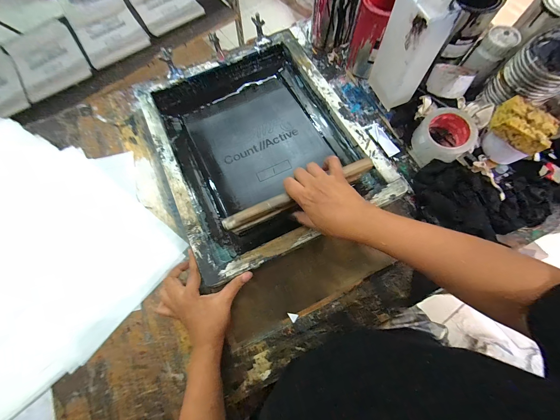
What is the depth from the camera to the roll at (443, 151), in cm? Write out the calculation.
Edge pixels: (411, 137), (478, 137)
Real size parallel to the image plane: about 13.8 cm
Size in the image = 478 - 411 = 67 px
Focal length: about 240 px
Distance from the camera = focal length * real size / size in the image = 240 * 13.8 / 67 = 49.4 cm
